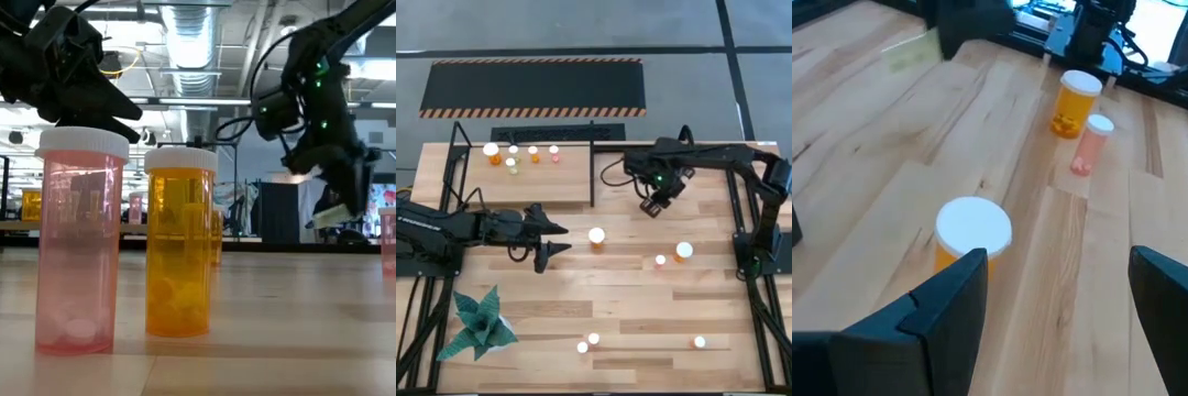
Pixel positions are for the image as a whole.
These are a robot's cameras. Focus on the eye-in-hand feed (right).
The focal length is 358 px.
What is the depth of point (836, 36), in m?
0.454
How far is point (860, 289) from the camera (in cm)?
23.4
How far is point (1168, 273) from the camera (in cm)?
8.4
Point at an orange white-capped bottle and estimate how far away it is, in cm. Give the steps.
Pixel: (969, 233)
Opposite edges: (934, 231), (1011, 240)
Size in the image = √((1011 − 934)² + (240 − 231)²) = 78 px
True size ≈ 4.5 cm
Depth = focal length × true size ÷ size in the image = 358 × 4.5 ÷ 78 = 20.7 cm
